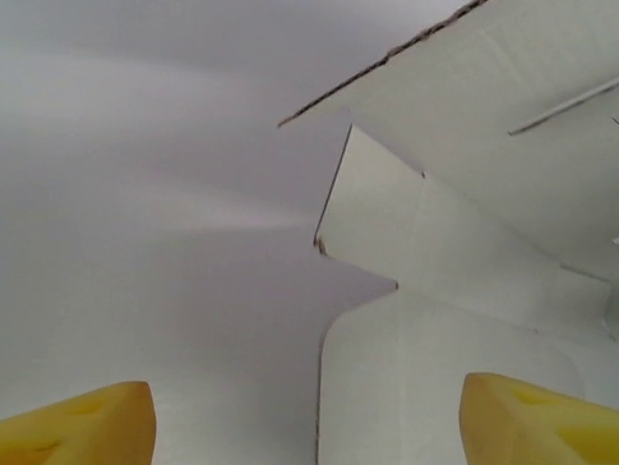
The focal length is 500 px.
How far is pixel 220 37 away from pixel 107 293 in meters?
0.13

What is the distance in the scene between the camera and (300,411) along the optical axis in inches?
7.97

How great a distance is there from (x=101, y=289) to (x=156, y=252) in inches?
0.96

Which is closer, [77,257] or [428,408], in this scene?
[77,257]

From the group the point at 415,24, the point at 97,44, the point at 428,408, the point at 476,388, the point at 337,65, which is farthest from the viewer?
the point at 415,24

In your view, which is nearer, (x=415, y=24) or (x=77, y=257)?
(x=77, y=257)

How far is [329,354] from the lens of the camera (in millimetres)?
216

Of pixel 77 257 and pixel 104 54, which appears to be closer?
pixel 77 257

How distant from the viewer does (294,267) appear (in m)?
0.22

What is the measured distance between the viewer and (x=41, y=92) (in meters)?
0.18

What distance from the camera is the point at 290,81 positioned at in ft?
0.82

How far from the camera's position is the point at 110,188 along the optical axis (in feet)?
0.61

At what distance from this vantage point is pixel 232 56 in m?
0.23

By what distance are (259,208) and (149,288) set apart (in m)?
0.06

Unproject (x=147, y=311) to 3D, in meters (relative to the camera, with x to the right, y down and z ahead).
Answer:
(-0.060, 0.029, 0.182)

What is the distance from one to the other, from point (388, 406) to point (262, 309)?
0.235ft

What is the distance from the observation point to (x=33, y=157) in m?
0.18

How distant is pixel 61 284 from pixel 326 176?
127 mm

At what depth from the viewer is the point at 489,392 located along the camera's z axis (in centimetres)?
8.2

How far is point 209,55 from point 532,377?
23.4 cm

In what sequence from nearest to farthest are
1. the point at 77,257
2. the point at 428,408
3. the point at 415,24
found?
the point at 77,257 < the point at 428,408 < the point at 415,24

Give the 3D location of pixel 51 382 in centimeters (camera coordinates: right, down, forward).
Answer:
(-8.4, 4.9, 16.0)

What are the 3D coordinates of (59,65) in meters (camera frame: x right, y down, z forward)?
(-0.098, -0.065, 0.190)
